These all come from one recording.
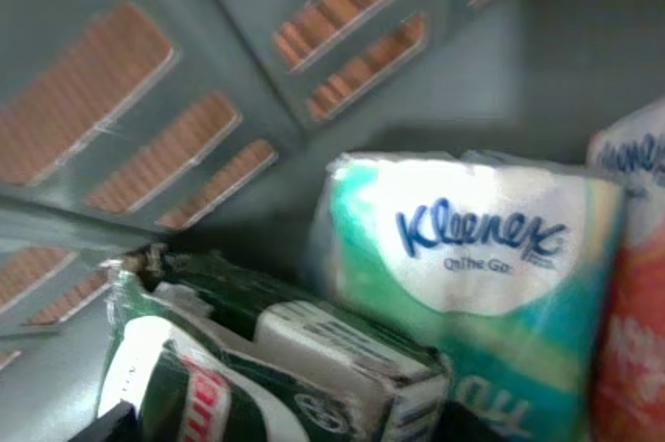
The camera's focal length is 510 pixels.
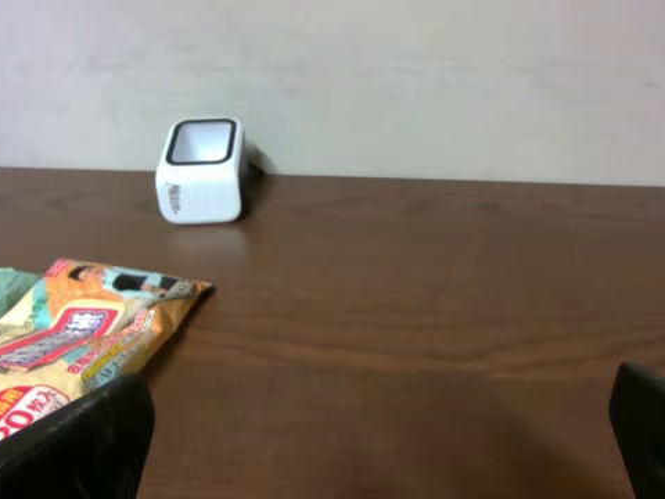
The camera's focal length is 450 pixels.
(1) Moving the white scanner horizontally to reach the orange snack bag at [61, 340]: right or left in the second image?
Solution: Left
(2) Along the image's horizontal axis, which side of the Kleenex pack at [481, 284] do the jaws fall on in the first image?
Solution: Left
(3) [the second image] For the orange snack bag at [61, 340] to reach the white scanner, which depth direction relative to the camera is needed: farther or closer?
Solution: Farther
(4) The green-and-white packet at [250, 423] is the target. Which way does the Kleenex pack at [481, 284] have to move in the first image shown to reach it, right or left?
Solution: Left
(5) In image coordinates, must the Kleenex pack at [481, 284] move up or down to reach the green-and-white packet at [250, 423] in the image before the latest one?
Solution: Down
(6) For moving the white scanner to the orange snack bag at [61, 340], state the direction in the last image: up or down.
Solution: Down
